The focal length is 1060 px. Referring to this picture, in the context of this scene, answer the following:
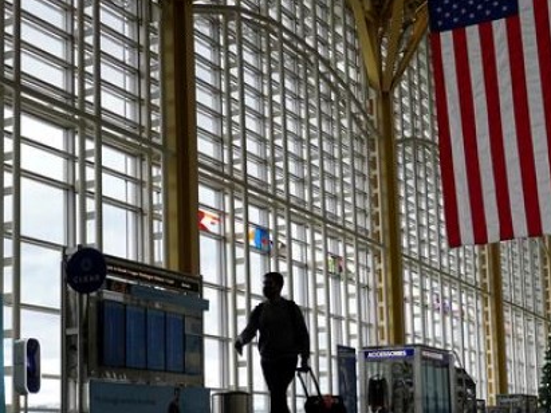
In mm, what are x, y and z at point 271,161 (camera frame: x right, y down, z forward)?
(-126, -1213, 29185)

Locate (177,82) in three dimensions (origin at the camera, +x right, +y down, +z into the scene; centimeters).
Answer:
(-227, -286, 2466)

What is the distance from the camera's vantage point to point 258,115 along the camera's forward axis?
2913 cm

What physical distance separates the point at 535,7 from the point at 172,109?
12.2 metres

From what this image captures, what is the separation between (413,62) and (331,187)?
408 inches

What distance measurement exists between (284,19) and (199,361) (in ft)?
46.3

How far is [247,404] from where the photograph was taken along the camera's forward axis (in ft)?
69.6

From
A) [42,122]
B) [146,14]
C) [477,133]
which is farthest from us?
[146,14]

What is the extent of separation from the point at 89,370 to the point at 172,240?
24.7 feet

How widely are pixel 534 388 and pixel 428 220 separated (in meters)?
17.3

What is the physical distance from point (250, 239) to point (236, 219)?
0.64 m

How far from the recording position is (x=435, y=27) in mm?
14298

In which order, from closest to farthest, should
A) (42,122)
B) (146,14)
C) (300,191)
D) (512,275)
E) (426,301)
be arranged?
1. (42,122)
2. (146,14)
3. (300,191)
4. (426,301)
5. (512,275)

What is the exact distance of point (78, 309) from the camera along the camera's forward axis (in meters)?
14.1

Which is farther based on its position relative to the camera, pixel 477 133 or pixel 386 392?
pixel 386 392

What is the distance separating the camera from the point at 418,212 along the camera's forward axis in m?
39.8

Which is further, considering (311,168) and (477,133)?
(311,168)

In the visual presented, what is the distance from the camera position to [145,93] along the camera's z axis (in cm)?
2448

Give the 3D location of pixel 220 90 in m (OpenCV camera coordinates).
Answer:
(-1.42, -2.97, 27.50)

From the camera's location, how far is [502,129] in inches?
546

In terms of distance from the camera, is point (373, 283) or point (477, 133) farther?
point (373, 283)

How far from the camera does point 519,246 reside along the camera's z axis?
53.4m

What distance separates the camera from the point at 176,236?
23898 mm
